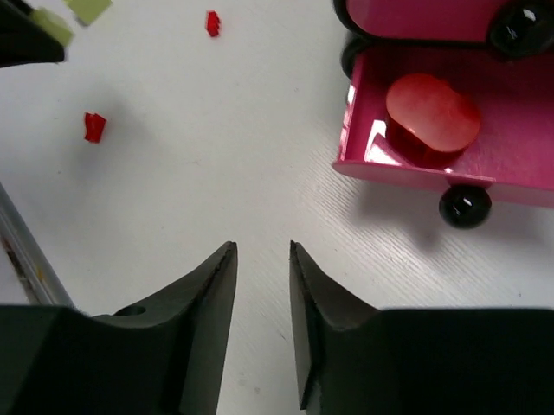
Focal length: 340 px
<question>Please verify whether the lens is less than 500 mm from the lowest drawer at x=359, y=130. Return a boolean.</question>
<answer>true</answer>
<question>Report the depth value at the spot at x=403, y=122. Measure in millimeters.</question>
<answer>222 mm</answer>
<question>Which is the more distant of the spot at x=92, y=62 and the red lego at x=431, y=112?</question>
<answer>the spot at x=92, y=62</answer>
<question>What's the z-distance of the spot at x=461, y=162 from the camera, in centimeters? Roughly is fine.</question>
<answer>23 cm</answer>
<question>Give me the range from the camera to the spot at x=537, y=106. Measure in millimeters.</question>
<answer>224 mm</answer>
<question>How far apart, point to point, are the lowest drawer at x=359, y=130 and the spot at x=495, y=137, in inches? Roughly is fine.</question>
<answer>4 in</answer>
